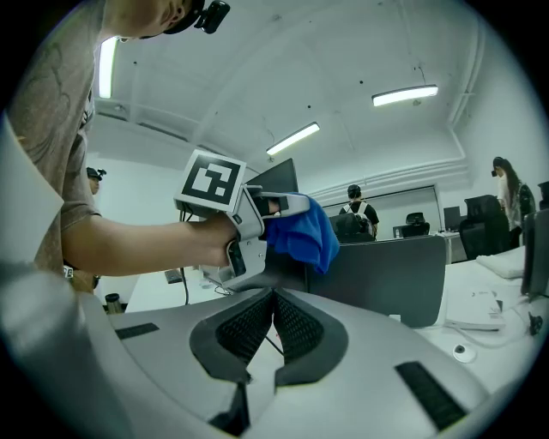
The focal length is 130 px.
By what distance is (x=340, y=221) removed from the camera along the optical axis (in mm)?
1024

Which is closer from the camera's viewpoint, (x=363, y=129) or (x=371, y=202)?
(x=363, y=129)

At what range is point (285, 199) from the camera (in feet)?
0.603

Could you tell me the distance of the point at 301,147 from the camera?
10.047ft

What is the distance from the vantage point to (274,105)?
196.3cm

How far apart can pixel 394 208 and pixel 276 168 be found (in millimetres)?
3523

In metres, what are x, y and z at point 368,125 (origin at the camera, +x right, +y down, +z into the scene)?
(2.046, -2.105, 2.083)

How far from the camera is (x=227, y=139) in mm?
2713

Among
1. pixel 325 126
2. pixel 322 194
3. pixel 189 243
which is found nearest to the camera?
pixel 189 243

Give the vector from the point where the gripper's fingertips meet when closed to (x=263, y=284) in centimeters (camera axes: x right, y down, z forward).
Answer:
(-2.2, 10.7, 20.4)

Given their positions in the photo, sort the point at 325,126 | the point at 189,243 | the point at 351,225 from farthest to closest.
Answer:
the point at 325,126 > the point at 351,225 > the point at 189,243

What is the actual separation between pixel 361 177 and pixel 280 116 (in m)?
2.092

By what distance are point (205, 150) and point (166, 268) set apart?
349.6 centimetres

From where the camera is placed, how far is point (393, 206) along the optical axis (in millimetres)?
2424

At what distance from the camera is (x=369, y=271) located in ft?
0.935

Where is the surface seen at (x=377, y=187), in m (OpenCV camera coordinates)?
(2.404, -0.807, 2.544)

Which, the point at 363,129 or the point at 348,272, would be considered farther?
the point at 363,129

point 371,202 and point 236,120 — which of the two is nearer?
point 236,120

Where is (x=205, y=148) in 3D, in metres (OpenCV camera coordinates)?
(-1.718, -1.799, 2.730)

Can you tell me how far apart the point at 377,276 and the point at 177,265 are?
42.1cm

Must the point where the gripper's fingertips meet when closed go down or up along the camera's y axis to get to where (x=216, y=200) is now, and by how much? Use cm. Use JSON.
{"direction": "up", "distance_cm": 7.6}

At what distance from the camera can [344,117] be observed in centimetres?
204.5

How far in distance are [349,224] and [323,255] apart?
900 mm

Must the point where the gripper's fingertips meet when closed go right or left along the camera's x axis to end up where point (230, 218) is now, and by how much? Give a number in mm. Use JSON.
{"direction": "left", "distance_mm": 41}

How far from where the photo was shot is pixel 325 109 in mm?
1971

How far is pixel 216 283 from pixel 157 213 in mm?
2167

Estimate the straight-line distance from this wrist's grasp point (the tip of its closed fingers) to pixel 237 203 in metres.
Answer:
0.088
